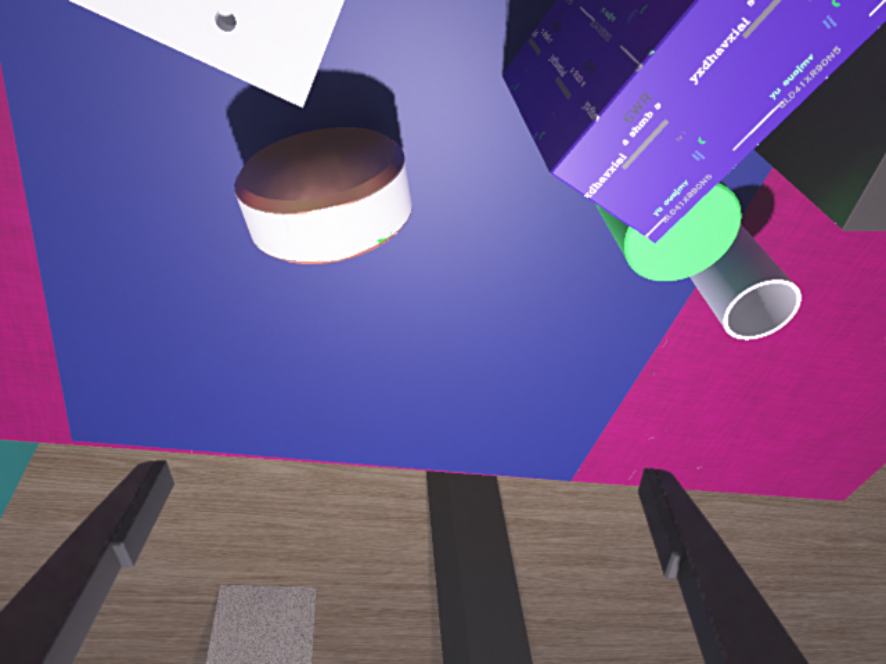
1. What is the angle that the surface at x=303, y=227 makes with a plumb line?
about 81 degrees
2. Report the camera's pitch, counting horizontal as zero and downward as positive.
about 49 degrees
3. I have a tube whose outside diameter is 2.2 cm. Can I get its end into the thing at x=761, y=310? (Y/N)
Y
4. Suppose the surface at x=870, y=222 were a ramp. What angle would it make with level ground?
about 0 degrees
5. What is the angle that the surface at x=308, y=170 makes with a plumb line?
about 0 degrees
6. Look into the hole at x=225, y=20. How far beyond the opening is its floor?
about 1.0 cm
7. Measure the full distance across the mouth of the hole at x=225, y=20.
about 0.9 cm
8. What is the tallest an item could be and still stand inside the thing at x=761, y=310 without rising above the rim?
about 7.1 cm
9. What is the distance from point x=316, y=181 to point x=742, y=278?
about 24.1 cm
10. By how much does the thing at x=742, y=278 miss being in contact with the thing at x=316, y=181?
about 18.6 cm
